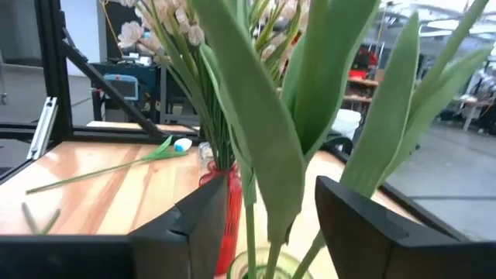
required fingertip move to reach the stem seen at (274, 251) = right by 0 cm, down by 3 cm, back by 0 cm
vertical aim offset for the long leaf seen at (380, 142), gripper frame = up by 2 cm
